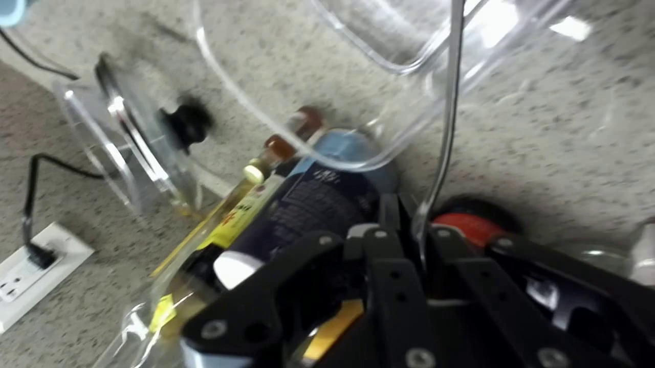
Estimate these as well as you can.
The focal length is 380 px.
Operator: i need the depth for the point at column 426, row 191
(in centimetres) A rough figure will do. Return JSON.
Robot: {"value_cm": 31}
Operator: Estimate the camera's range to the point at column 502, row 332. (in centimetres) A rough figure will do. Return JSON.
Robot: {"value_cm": 8}
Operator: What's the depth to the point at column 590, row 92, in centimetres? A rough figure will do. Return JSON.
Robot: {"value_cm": 20}
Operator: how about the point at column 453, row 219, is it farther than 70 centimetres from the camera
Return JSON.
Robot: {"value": false}
